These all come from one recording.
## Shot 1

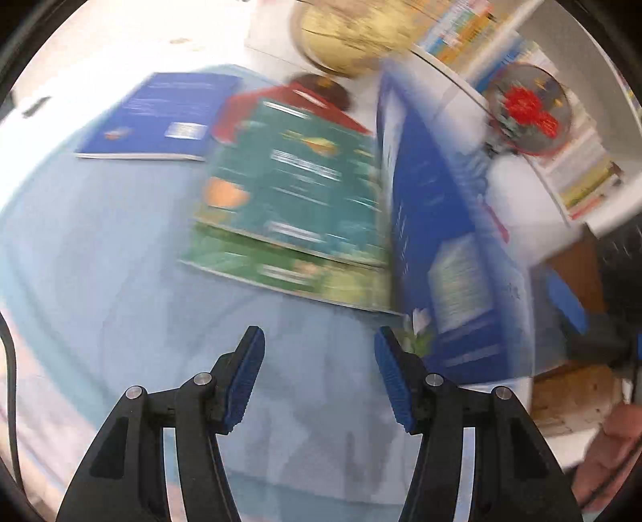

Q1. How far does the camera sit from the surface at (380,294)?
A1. 8.6 inches from the camera.

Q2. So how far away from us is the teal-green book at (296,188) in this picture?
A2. Approximately 9.0 inches.

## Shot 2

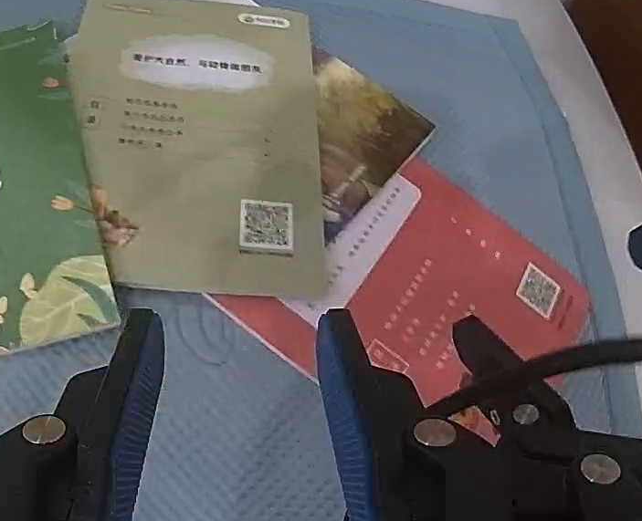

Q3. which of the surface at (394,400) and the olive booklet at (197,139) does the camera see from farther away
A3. It would be the olive booklet at (197,139).

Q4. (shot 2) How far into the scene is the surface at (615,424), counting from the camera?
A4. About 12.8 inches from the camera.

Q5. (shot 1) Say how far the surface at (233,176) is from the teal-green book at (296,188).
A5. Straight line: 2.5 inches.

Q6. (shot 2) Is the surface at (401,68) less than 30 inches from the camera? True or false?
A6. True

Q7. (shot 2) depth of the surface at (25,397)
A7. I'd say 9.2 inches.

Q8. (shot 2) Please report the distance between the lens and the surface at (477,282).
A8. 13.0 inches from the camera.

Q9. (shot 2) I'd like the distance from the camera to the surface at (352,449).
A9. Looks like 3.6 inches.

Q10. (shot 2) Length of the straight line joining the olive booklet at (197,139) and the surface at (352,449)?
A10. That's roughly 10.0 inches.

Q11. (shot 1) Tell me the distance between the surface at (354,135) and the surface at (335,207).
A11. 6.0 inches

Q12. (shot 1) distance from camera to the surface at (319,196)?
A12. I'd say 9.3 inches.

